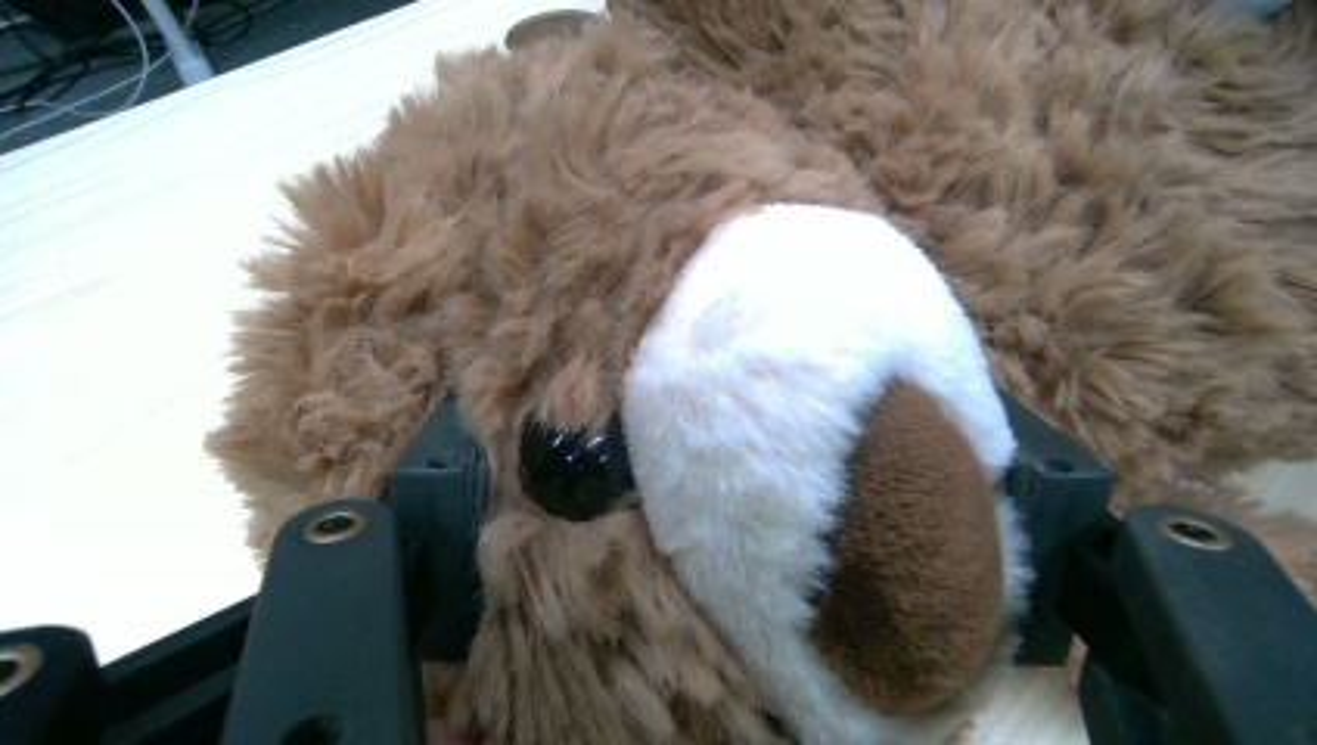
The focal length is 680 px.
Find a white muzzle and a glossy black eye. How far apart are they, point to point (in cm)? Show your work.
White muzzle: at (809, 386), depth ≈ 7.4 cm
Glossy black eye: at (573, 467), depth ≈ 8.3 cm
Difference across the image ≈ 2.9 cm
Depth difference = 8.3 − 7.4 = 0.9 cm
Distance = √(difference across the image² + depth difference²) = √(2.9² + 0.9²) = 3.0 cm
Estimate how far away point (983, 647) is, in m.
0.068
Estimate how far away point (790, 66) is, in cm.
16.0
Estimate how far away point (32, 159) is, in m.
0.278
